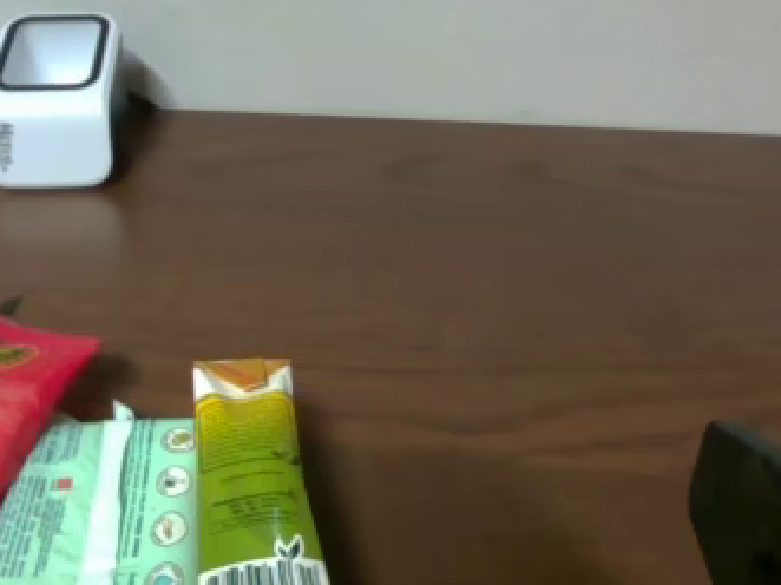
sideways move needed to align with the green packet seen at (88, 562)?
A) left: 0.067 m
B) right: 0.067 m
A

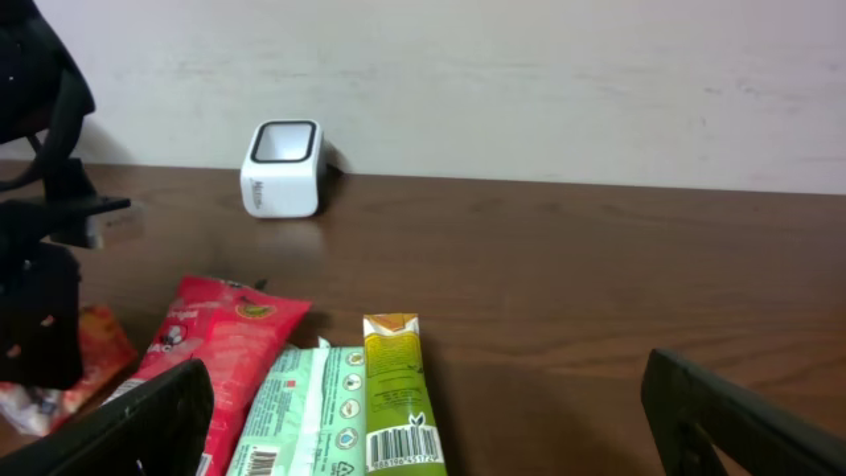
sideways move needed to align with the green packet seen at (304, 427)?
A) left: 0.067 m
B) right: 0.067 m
A

